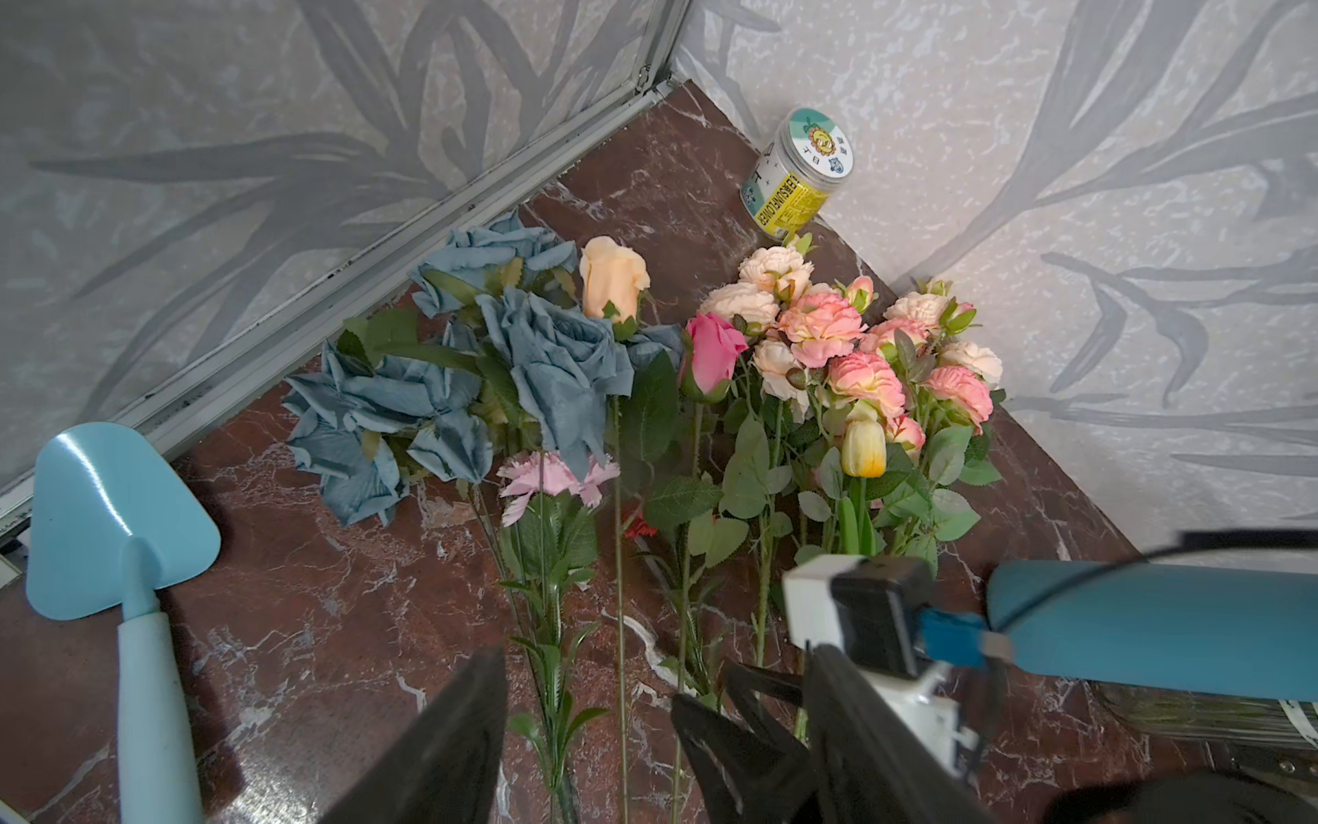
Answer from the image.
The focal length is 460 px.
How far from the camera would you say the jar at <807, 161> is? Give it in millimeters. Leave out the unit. 431
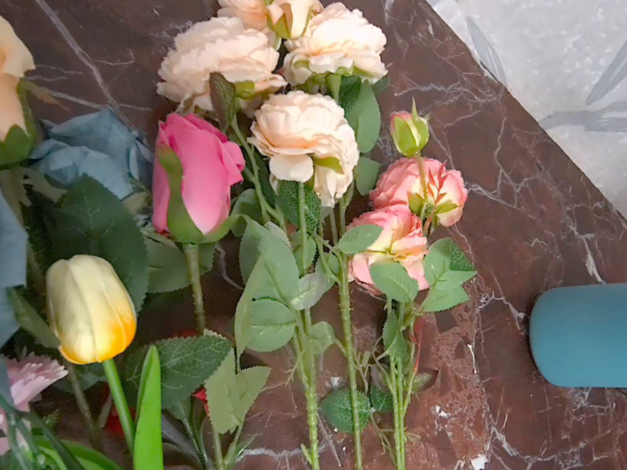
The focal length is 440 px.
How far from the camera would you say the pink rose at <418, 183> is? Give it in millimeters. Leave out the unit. 334
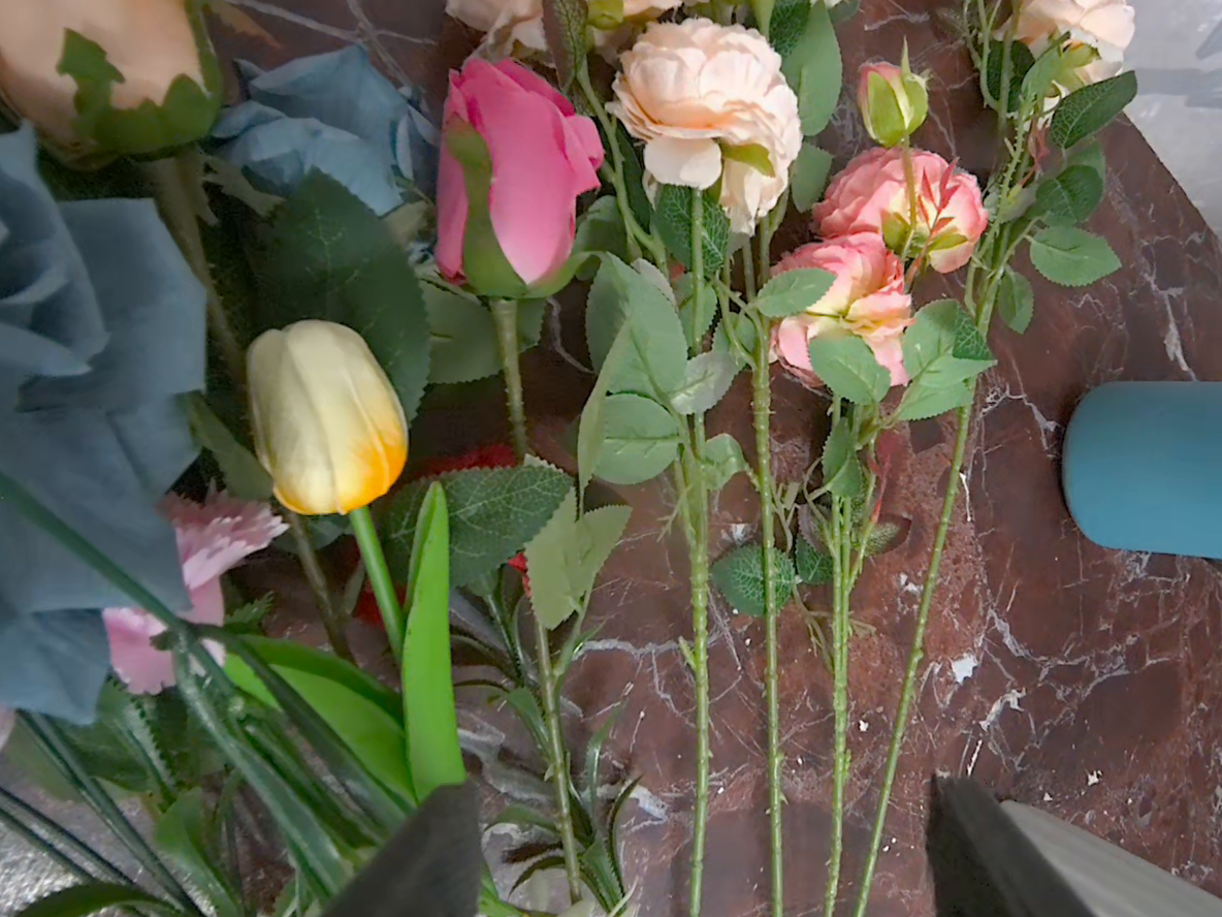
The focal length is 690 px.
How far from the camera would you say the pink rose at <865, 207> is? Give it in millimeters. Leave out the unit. 294
